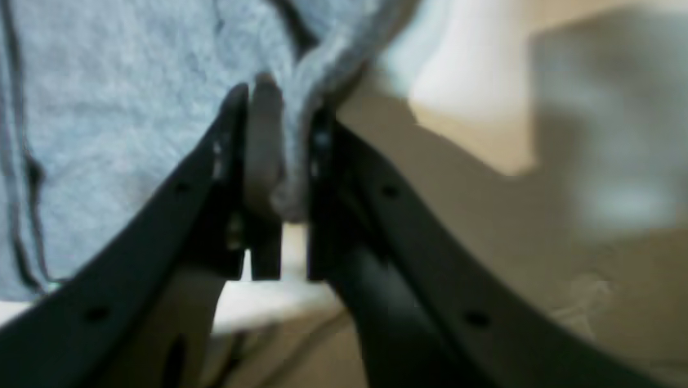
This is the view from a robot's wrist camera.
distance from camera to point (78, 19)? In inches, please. 4.8 in.
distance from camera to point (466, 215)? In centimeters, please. 13.7 cm.
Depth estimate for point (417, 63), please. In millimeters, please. 119 mm.
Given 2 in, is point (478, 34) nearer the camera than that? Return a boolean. False
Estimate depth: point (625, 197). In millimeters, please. 125 mm.
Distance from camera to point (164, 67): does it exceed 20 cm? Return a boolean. False
